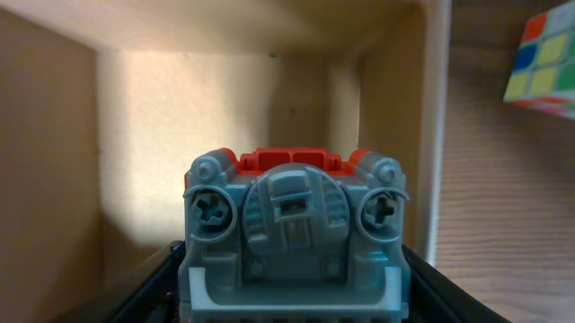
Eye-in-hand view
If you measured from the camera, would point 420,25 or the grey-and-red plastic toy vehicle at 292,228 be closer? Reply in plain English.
In the depth comparison of point 420,25 and the grey-and-red plastic toy vehicle at 292,228, the closer one is the grey-and-red plastic toy vehicle at 292,228.

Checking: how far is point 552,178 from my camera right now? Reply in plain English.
From the viewpoint of this photo, point 552,178 is 8.2 in away.

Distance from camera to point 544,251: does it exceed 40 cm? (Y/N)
N

